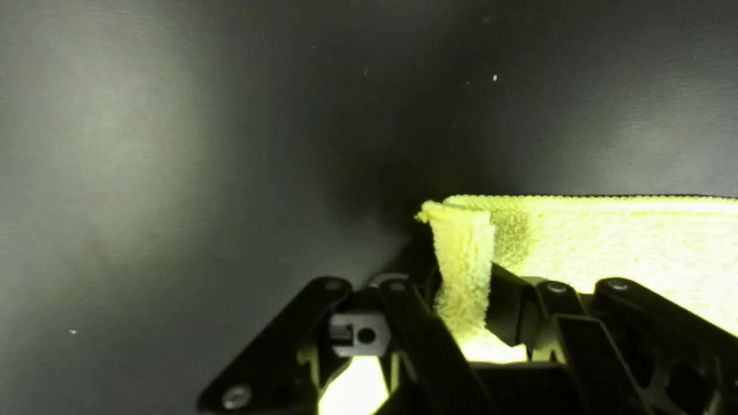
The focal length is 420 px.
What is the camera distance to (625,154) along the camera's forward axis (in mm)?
159

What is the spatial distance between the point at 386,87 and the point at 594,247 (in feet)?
0.326

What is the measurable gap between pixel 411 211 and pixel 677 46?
0.354 ft

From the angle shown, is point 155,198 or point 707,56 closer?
point 707,56

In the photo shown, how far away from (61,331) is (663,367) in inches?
9.38

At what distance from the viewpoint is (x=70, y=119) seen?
6.41 inches

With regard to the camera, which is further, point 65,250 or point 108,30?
point 65,250

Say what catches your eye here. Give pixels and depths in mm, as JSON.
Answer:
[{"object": "towel", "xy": [629, 242], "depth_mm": 160}]

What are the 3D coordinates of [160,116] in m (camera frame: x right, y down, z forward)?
(-0.080, -0.035, 0.161)

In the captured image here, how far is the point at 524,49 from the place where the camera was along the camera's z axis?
5.81 inches

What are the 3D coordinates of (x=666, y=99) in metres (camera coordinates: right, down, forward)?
(0.106, -0.039, 0.151)

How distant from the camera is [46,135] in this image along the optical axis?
0.166 metres

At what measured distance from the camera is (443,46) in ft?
0.486

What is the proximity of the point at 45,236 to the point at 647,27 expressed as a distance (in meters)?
0.247

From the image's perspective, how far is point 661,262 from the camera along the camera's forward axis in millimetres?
162

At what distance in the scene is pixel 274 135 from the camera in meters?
0.162

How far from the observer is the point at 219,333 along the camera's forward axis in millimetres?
194
